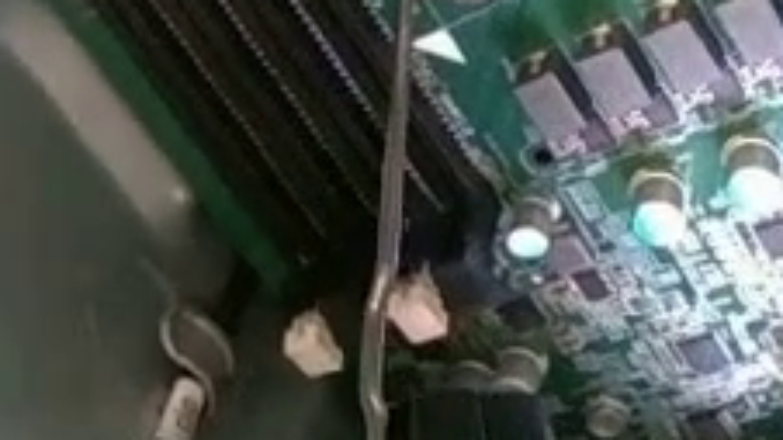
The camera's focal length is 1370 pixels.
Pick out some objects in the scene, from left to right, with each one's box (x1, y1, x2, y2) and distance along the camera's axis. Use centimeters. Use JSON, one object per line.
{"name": "silver cylindrical capacitor", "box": [499, 194, 565, 267], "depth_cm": 20.7}
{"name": "silver cylindrical capacitor", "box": [627, 163, 689, 249], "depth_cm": 20.0}

